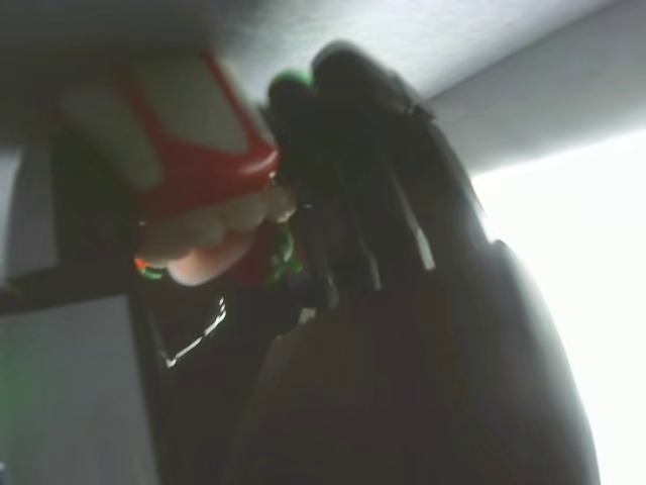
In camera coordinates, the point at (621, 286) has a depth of 33.0 cm.
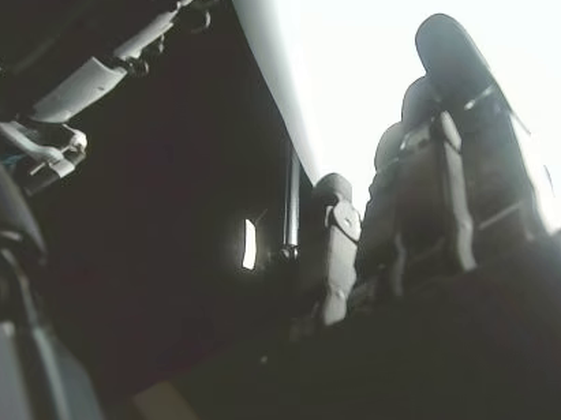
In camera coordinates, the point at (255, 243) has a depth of 69.0 cm.
